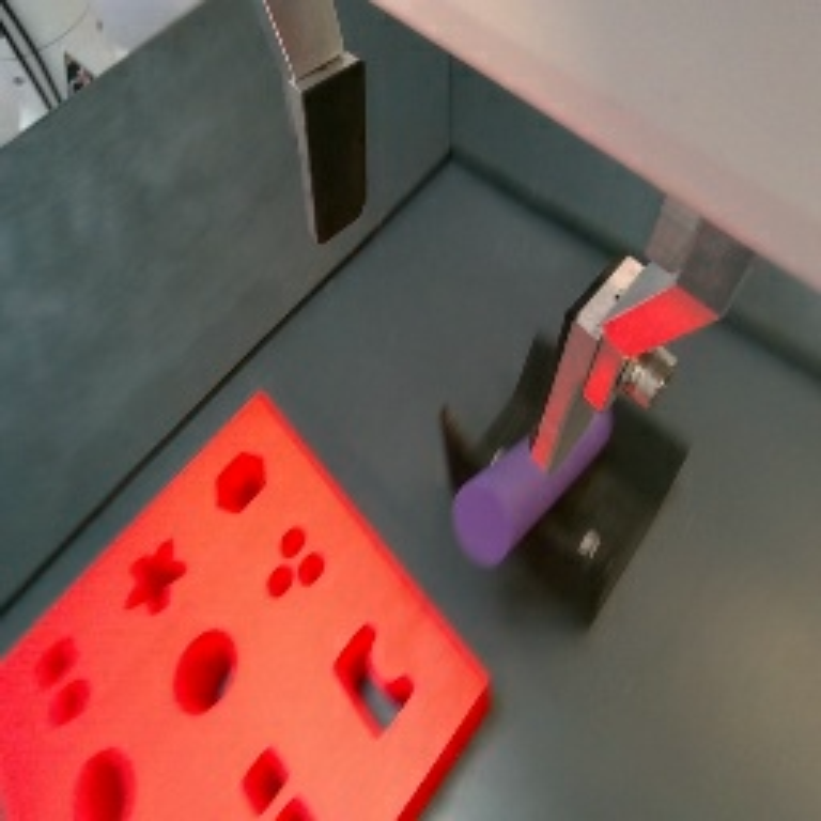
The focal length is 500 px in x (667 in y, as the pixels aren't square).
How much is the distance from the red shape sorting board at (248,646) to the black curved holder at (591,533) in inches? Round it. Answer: 9
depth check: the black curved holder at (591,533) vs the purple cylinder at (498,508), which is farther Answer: black curved holder
